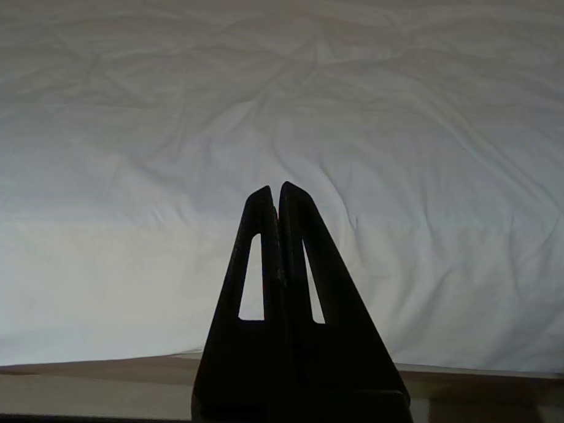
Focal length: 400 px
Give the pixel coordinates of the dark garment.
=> I don't see a dark garment.
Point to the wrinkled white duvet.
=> (155, 144)
